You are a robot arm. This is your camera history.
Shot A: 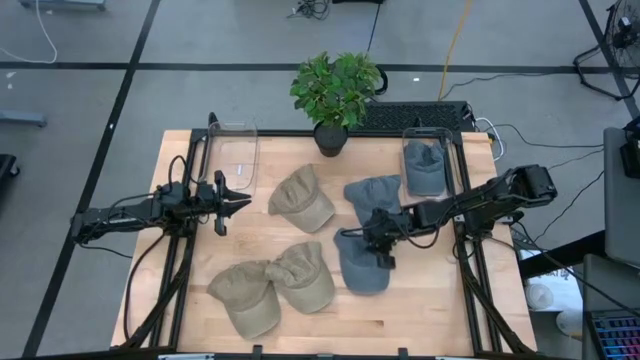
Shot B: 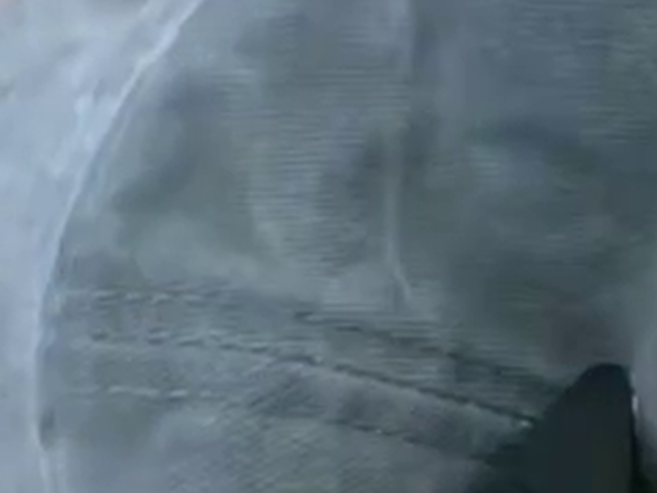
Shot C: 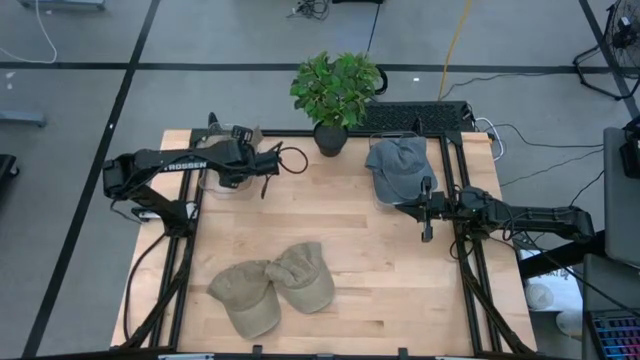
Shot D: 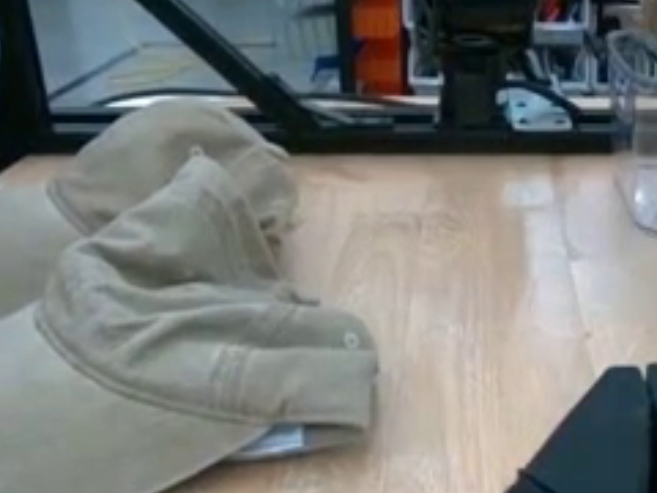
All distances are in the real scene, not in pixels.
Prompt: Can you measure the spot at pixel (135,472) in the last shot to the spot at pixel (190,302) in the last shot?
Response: That's roughly 7.9 centimeters.

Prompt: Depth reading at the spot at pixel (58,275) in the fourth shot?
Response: Approximately 41.2 centimeters.

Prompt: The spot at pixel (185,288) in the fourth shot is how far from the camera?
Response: 42.6 centimeters or so.

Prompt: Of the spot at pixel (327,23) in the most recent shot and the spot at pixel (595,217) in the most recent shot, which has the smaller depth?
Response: The spot at pixel (595,217) in the most recent shot is in front.

